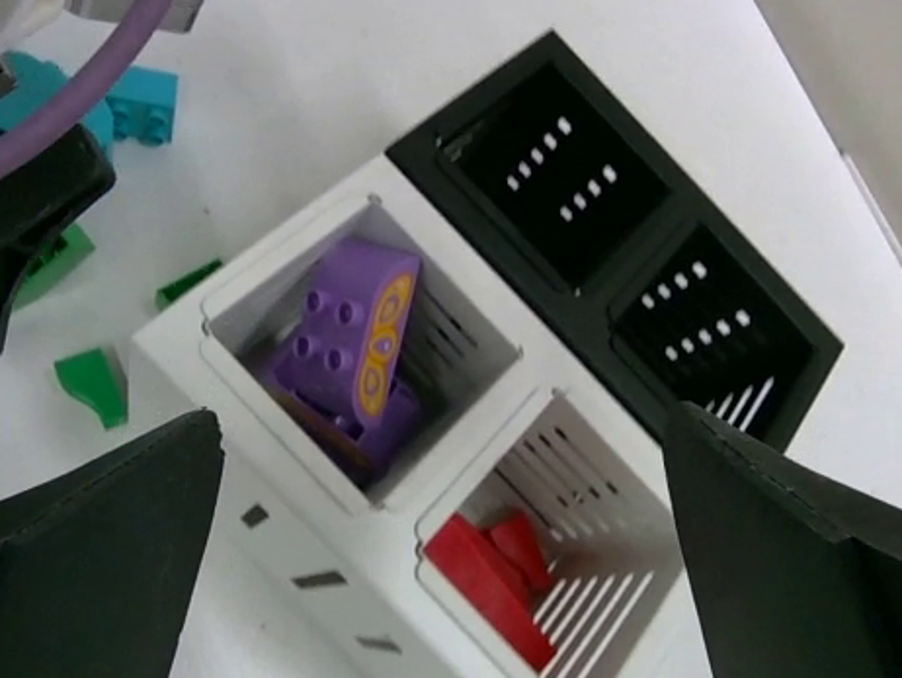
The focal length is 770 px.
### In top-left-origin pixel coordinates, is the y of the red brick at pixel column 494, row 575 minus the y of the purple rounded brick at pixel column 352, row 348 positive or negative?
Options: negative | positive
positive

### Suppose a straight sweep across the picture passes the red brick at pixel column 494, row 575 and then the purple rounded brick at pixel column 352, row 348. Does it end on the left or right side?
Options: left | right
left

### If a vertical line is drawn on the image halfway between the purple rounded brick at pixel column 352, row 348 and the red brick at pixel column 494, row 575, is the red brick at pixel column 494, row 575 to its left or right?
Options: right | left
right

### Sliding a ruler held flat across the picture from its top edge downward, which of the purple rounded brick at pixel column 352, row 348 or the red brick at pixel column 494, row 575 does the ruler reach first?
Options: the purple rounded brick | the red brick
the purple rounded brick

